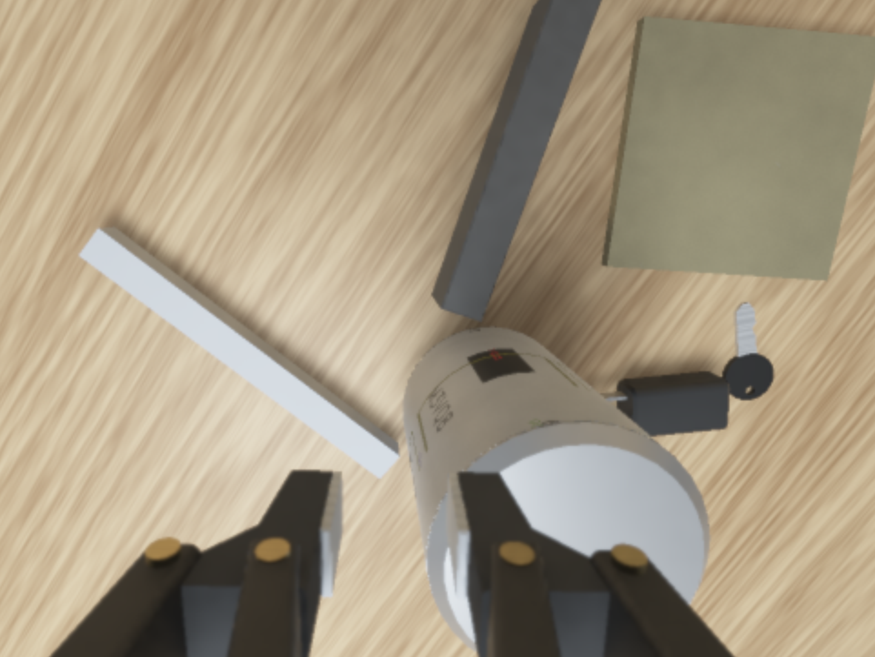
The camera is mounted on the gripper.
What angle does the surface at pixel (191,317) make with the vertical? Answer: approximately 90 degrees
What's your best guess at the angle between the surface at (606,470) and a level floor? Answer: approximately 0 degrees
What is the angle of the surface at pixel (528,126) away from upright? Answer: approximately 90 degrees
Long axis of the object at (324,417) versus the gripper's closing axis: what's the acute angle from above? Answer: approximately 40 degrees
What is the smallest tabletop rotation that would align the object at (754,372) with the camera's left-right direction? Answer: approximately 72 degrees
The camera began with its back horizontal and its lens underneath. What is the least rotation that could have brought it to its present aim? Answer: approximately 15 degrees
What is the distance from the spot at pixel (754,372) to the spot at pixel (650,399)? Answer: approximately 6 centimeters
